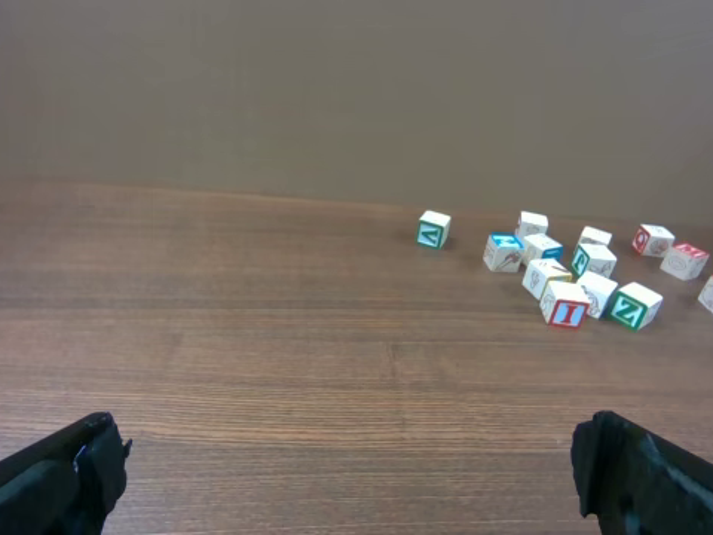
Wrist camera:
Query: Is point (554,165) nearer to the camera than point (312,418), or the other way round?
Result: point (312,418)
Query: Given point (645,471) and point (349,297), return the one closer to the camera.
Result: point (645,471)
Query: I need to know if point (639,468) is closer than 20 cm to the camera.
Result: yes
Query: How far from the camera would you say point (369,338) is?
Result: 39.3 cm
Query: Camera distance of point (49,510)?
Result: 7.4 cm
